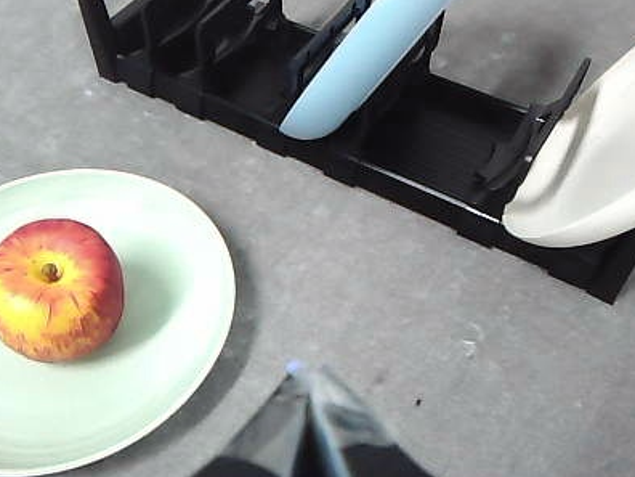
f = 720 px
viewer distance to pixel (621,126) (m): 0.449
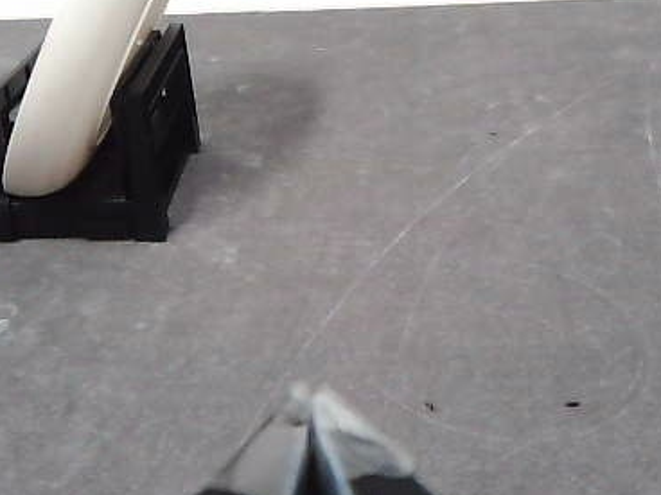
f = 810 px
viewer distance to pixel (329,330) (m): 0.346
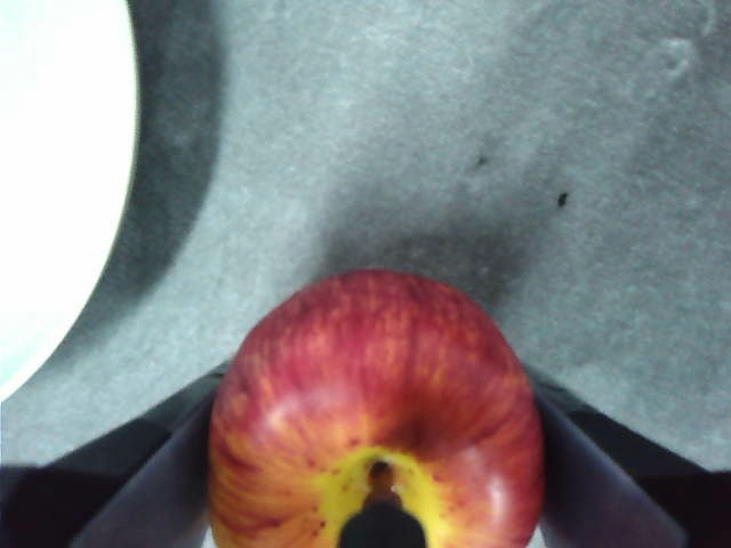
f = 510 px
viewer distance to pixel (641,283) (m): 0.143
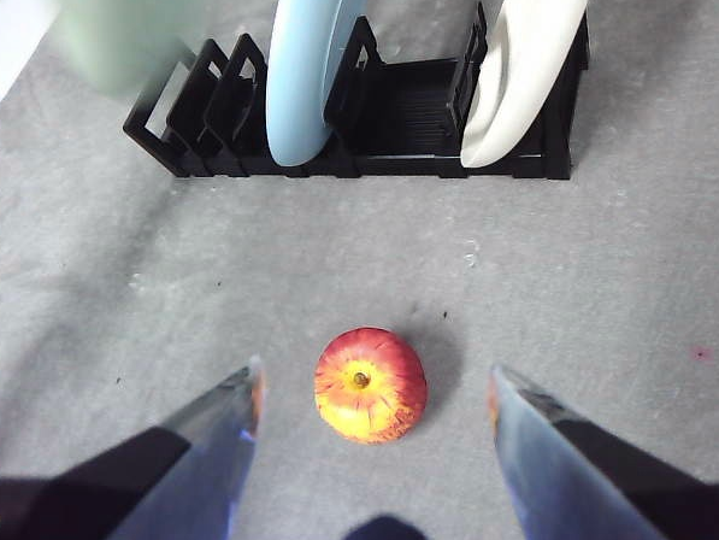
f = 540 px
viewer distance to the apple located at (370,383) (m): 0.327
